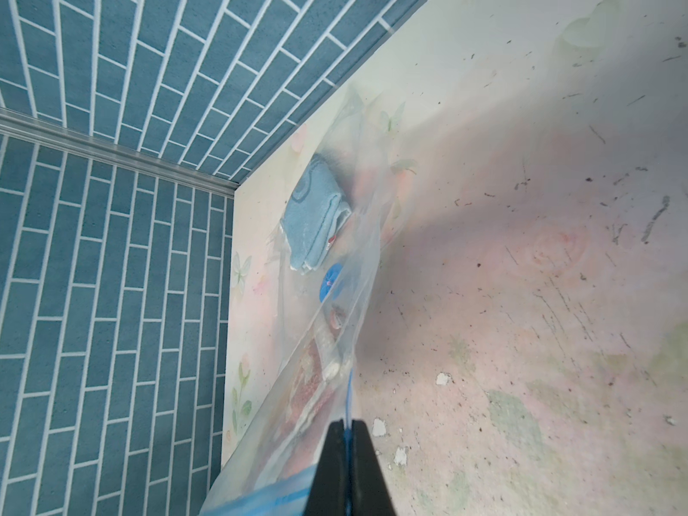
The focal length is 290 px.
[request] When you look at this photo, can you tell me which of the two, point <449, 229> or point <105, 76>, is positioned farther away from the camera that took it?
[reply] Probably point <105, 76>.
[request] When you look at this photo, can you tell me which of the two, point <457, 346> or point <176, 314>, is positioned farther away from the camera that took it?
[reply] Probably point <176, 314>.
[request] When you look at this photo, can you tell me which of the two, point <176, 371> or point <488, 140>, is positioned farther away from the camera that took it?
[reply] Probably point <176, 371>.
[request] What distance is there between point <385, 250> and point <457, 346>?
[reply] Best guess: 13.0 centimeters.
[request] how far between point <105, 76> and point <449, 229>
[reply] About 58.3 centimeters, straight-line.
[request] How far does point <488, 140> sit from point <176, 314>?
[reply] Somewhere around 69.6 centimeters.
